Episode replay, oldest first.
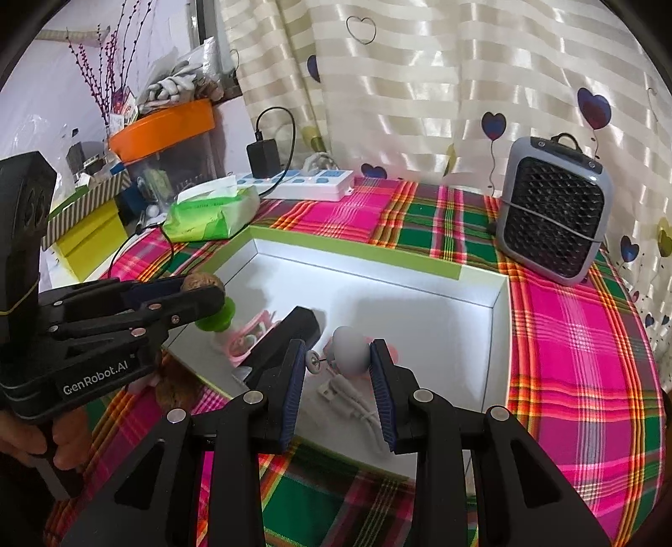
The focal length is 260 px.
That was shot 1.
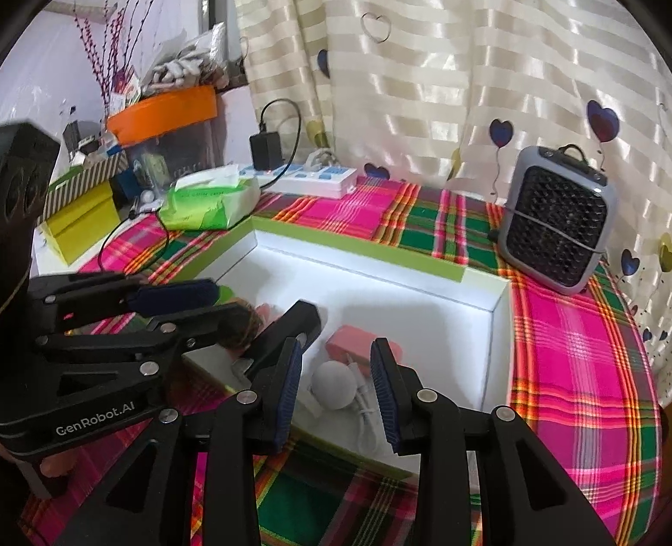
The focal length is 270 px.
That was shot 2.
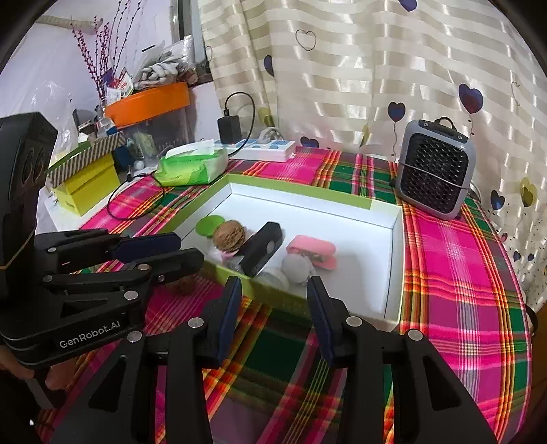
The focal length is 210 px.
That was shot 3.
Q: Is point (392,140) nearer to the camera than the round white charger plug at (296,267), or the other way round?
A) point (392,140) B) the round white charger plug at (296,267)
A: B
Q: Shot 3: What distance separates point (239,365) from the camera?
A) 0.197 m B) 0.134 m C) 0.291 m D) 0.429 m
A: B
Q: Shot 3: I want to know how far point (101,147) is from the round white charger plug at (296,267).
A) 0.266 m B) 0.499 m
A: B
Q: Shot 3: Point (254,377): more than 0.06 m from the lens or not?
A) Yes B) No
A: A
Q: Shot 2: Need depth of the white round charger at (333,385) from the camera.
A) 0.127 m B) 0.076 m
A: A
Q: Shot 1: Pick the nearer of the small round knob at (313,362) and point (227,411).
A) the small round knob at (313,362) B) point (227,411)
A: B
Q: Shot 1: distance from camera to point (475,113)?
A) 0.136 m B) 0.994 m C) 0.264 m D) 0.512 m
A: C
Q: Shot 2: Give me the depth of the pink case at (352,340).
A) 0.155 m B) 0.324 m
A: A
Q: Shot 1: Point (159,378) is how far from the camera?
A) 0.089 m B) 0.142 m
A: B
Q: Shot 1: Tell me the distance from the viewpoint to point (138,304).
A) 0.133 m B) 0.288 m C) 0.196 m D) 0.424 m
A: A
